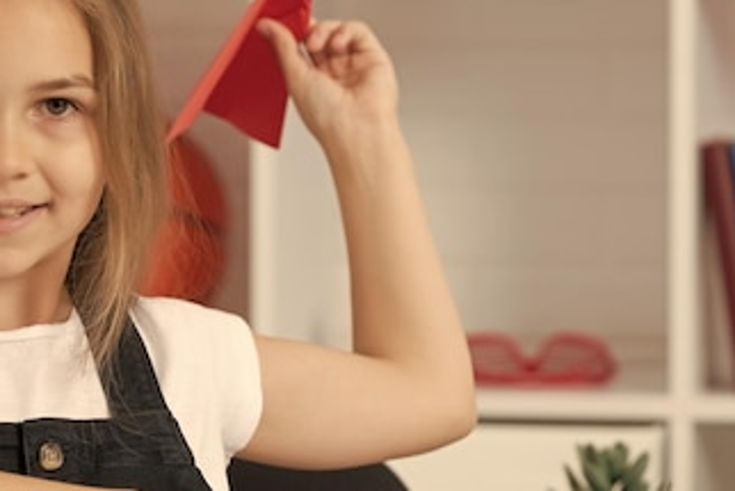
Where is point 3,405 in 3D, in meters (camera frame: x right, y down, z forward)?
(-0.25, 0.11, 2.34)

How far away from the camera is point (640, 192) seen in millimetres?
4495

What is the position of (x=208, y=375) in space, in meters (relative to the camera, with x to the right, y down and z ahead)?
(-0.11, 0.09, 2.46)

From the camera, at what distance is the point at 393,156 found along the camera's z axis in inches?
100

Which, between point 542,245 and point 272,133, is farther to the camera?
point 542,245

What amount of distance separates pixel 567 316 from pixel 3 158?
2262 mm

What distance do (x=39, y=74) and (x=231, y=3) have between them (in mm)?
1853

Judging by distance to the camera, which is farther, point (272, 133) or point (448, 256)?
point (448, 256)

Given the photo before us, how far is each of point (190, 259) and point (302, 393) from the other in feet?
5.14

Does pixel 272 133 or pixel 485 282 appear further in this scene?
pixel 485 282

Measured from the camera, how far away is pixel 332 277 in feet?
14.7

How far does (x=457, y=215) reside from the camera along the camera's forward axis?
451 centimetres

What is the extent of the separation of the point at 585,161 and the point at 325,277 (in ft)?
1.26

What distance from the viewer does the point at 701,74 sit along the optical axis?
4.03 m

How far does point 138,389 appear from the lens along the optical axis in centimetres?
241

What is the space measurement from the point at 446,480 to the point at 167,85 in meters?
0.85

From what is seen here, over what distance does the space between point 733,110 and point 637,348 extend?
0.33m

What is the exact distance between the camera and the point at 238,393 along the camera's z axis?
2.47m

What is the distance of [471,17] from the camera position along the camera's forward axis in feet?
14.7

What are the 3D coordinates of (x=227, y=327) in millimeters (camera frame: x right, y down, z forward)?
(-103, 60, 2493)

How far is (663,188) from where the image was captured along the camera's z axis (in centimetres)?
449
